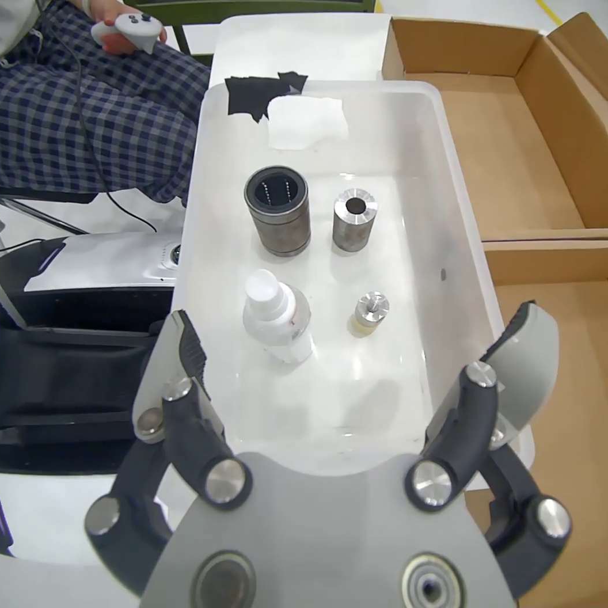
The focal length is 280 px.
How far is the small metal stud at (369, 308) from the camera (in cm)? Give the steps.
Actual size ≈ 2.4 cm
Endpoints: (358, 301), (384, 317)
Size in pixels = √((384 − 358)² + (317 − 301)²) = 31 px
Distance from the camera = focal length × actual size ÷ size in pixels = 280 × 2.4 ÷ 31 = 21.7 cm
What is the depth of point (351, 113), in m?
0.248
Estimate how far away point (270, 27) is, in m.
0.410
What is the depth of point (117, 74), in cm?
43.4
